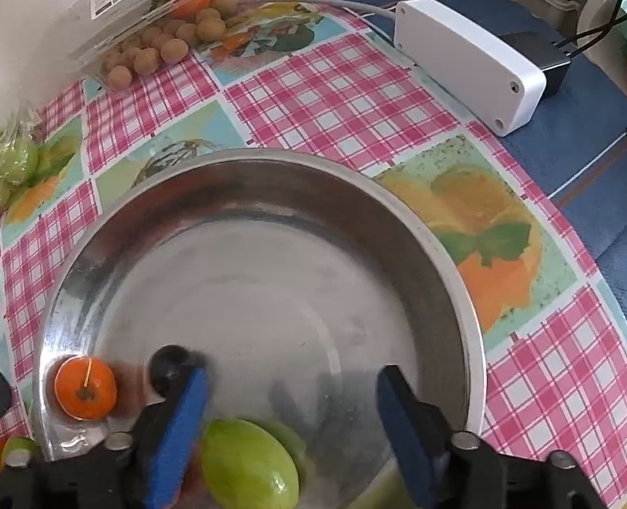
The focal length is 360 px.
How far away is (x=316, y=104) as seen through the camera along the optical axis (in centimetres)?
23.0

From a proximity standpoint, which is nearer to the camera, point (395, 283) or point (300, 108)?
point (395, 283)

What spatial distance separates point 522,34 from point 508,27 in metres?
0.08

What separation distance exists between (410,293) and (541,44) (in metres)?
0.22

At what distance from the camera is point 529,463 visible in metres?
0.06

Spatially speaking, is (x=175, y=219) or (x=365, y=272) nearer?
(x=365, y=272)

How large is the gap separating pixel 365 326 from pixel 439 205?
0.08 m

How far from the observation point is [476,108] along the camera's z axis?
0.21 meters

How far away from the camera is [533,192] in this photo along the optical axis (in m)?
0.18

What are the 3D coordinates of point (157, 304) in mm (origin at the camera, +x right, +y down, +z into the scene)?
(-91, 29, 192)

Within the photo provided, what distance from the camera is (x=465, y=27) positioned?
0.18 metres

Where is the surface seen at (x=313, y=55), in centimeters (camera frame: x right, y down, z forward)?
(0.3, -15.7, 24.9)

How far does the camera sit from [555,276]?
16.4 cm

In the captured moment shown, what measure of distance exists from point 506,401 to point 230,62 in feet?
1.00

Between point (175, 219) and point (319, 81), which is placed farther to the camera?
point (319, 81)

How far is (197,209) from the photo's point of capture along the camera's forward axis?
0.20 meters

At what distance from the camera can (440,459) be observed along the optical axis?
0.07 m

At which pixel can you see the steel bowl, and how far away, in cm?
[435,243], 14.7 cm
